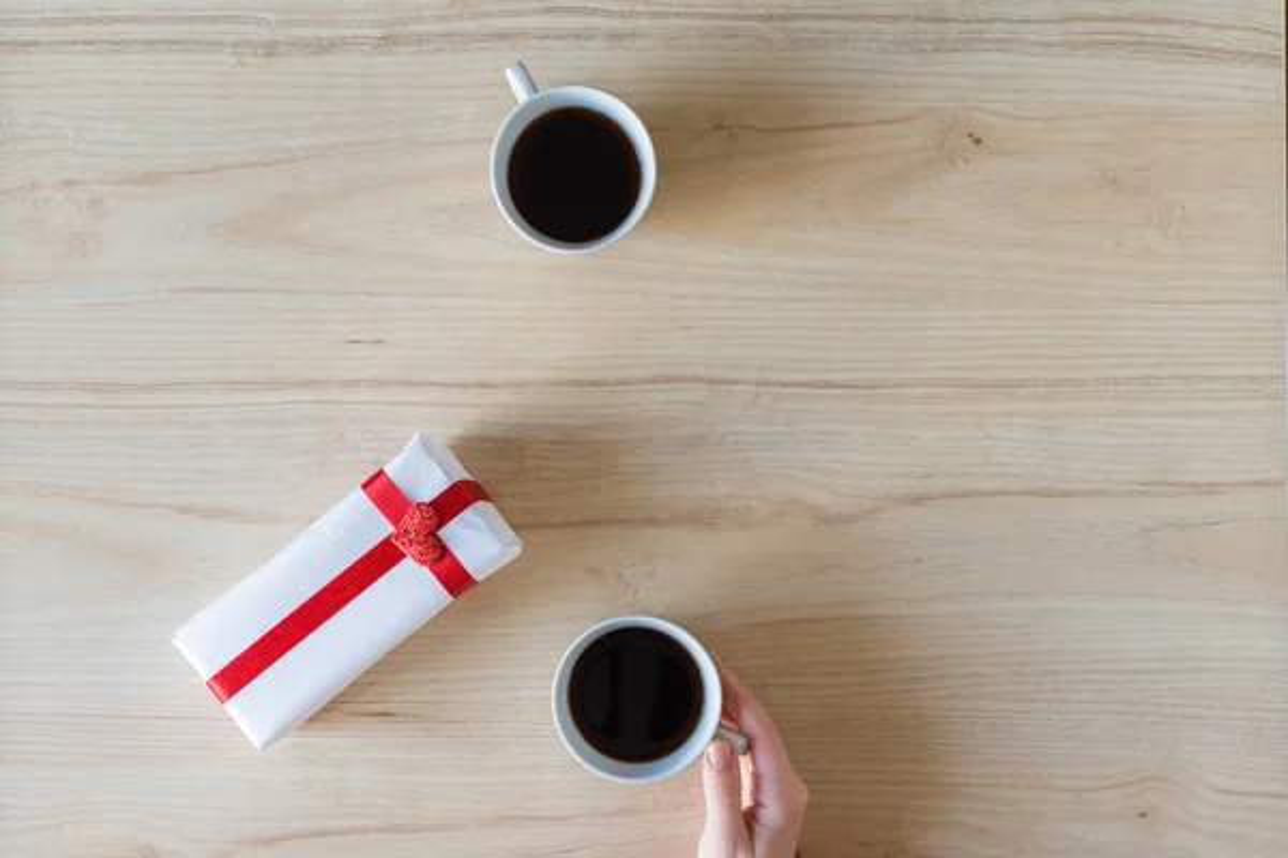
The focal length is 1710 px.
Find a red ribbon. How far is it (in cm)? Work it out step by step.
Location: (361, 575)
Edges: (213, 691), (479, 485)
Apparent size = √((479 - 213)² + (691 - 485)²) = 336 px
Physical size ≈ 17.2 cm
Distance from the camera = focal length · physical size / apparent size = 1710 · 17.2 / 336 = 87.5 cm
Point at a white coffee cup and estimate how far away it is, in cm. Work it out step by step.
Location: (655, 764)
Edges: (552, 693), (745, 736)
Apparent size = √((745 - 552)² + (736 - 693)²) = 198 px
Physical size ≈ 10.0 cm
Distance from the camera = focal length · physical size / apparent size = 1710 · 10.0 / 198 = 86.4 cm
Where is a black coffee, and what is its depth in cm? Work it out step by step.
Location: (636, 696)
Edges: (604, 635), (668, 753)
Apparent size = √((668 - 604)² + (753 - 635)²) = 134 px
Physical size ≈ 7.0 cm
Distance from the camera = focal length · physical size / apparent size = 1710 · 7.0 / 134 = 89.3 cm
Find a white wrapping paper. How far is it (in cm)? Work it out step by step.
Location: (350, 620)
Edges: (226, 702), (466, 479)
Apparent size = √((466 - 226)² + (702 - 479)²) = 328 px
Physical size ≈ 16.8 cm
Distance from the camera = focal length · physical size / apparent size = 1710 · 16.8 / 328 = 87.6 cm
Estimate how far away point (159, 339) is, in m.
0.912
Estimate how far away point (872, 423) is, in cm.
91.9
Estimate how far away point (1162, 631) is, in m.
0.920
